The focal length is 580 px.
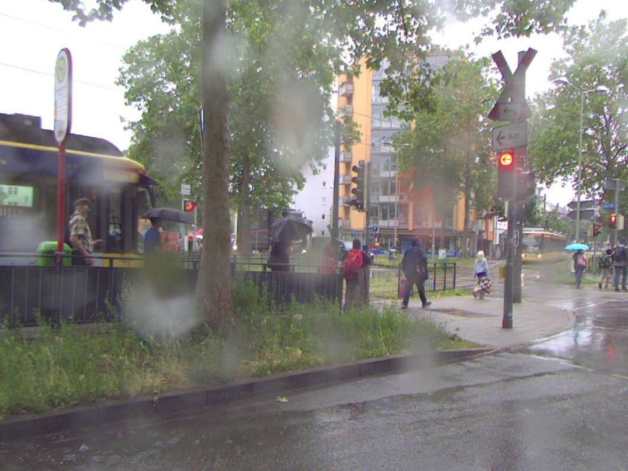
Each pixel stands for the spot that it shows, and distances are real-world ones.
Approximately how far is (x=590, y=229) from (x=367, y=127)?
3470 centimetres

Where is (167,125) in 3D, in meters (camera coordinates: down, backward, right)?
(-5.24, -28.23, -7.23)

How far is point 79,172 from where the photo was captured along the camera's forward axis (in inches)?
395

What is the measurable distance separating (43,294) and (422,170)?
50.1 metres

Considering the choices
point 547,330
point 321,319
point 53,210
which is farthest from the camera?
point 547,330

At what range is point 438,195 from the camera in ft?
220

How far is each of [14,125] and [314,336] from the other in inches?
246

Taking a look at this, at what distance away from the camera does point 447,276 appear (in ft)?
62.8

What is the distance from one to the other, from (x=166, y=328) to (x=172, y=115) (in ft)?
69.2

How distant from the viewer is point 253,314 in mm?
7156

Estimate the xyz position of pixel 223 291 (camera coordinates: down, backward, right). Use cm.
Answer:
(66, -699, -111)

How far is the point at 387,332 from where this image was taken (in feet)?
26.7

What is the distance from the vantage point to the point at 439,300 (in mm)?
14859

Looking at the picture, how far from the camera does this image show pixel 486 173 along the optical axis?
1096cm

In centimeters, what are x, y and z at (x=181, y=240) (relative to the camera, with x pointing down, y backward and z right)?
(6, -689, -161)

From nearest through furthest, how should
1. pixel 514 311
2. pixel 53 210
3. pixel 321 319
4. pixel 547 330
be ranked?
1. pixel 53 210
2. pixel 321 319
3. pixel 547 330
4. pixel 514 311

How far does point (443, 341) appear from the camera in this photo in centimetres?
813

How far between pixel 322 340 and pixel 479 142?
5402 mm

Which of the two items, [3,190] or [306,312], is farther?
[3,190]

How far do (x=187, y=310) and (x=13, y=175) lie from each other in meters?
6.60

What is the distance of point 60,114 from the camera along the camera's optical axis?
23.7 feet

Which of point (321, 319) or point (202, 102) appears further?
point (321, 319)

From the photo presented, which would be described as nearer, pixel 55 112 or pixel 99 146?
pixel 55 112
